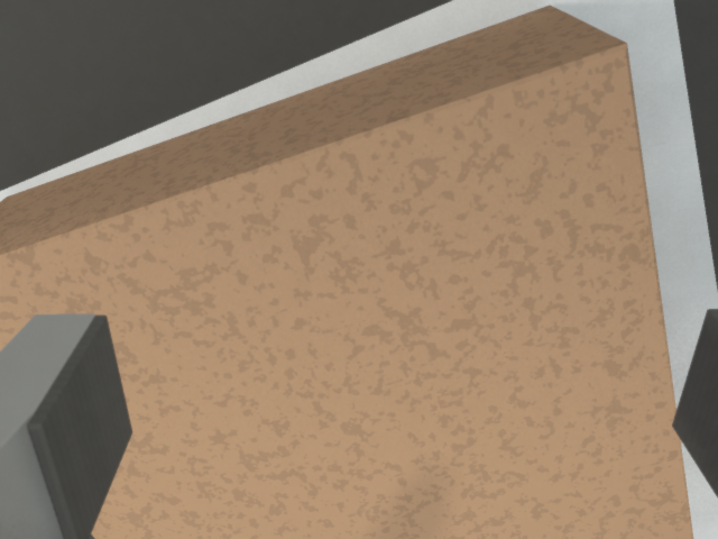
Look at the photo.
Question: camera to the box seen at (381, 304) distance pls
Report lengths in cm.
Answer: 15.0 cm

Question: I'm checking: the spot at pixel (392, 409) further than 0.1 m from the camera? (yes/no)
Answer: yes

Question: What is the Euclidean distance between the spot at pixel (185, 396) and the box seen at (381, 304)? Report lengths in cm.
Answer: 5.6 cm

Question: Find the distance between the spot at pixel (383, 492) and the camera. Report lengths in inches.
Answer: 7.1 in

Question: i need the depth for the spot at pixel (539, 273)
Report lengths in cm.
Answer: 14.6 cm

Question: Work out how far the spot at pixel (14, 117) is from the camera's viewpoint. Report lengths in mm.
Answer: 185 mm

